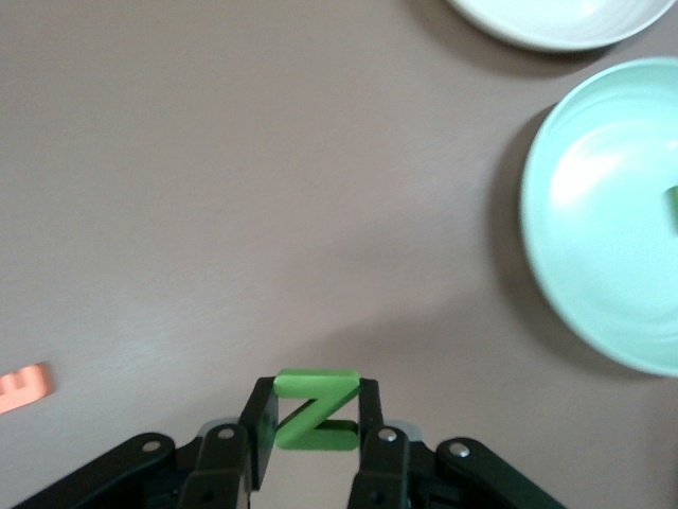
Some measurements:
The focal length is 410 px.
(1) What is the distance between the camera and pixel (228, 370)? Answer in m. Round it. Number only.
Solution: 0.25
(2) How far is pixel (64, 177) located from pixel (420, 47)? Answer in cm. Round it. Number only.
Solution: 24
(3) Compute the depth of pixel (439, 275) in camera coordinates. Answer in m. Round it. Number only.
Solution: 0.26
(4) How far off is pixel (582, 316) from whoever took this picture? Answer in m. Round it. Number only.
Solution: 0.25
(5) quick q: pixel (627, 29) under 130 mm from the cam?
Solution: no
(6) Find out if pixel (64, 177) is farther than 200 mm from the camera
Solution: yes
